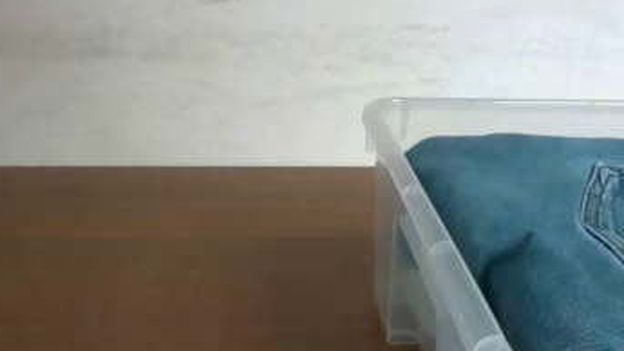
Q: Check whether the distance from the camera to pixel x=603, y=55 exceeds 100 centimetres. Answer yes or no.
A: no
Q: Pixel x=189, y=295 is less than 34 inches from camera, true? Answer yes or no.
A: yes
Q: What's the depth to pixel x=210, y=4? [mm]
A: around 569 millimetres
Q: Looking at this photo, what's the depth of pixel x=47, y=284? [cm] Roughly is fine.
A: around 42 centimetres
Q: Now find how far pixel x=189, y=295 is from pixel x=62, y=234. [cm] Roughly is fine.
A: around 15 centimetres
